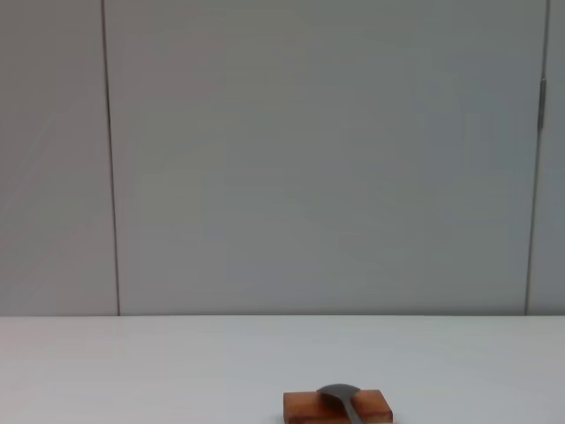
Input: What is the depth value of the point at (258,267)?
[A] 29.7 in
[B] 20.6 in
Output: B
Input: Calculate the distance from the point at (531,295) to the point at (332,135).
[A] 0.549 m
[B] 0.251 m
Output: B
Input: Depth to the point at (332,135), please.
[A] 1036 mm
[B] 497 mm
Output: B
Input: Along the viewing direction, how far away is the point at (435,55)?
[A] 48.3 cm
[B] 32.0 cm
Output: A
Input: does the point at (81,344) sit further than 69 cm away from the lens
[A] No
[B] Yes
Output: A
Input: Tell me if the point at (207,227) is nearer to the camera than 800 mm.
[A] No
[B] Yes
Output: B
